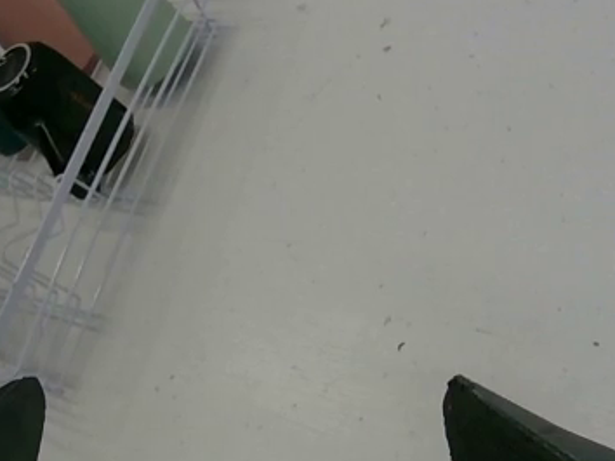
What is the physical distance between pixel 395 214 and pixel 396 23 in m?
0.176

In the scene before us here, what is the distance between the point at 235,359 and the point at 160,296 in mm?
95

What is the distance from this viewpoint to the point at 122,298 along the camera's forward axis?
1.844 ft

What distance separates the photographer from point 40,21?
646mm

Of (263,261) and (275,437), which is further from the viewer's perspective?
(263,261)

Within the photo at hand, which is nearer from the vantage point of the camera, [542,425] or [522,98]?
[542,425]

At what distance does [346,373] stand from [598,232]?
177 mm

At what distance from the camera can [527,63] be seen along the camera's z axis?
50.5cm

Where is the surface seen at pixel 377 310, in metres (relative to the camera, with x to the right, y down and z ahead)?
(0.046, 0.054, 0.464)

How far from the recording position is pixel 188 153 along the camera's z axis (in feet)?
1.988

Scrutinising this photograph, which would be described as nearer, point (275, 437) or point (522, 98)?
point (275, 437)

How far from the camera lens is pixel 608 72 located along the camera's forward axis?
1.562 feet

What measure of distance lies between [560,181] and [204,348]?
0.271 meters

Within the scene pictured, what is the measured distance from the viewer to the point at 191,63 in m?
0.658

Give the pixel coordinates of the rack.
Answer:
[131,63]

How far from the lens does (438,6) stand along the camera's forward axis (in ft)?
1.847

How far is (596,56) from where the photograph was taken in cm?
48.5

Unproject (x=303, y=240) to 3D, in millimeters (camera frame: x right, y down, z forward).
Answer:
(-4, 8, 514)
